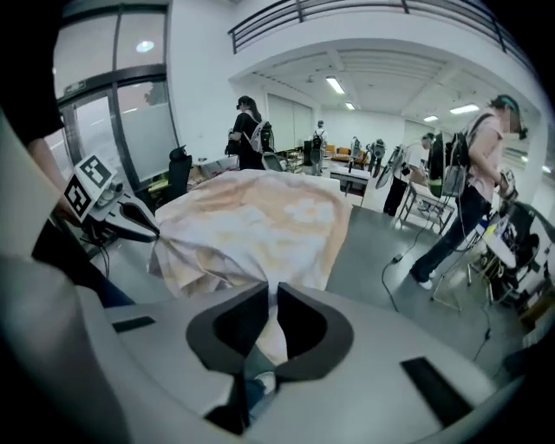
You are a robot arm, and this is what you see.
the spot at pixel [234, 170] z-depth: 2.335 metres.
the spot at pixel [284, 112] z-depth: 3.785 metres.
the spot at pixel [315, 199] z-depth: 0.481 metres.
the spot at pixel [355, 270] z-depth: 1.018 metres.
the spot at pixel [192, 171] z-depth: 1.931 metres.
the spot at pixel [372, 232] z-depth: 1.373 metres.
